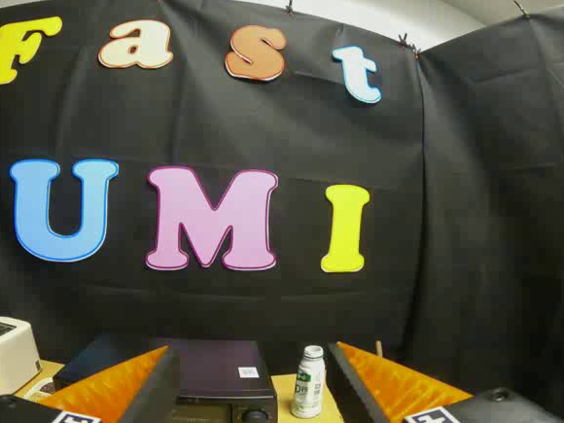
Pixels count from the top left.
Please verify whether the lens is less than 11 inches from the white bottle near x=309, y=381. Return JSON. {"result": false}
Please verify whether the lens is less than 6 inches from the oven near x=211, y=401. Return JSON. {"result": false}
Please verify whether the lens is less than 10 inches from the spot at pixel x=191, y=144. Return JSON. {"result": false}
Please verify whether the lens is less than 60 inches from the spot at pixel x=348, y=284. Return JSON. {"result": true}
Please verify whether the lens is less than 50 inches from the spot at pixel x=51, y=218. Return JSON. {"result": true}
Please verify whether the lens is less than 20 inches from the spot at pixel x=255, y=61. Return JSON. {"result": false}
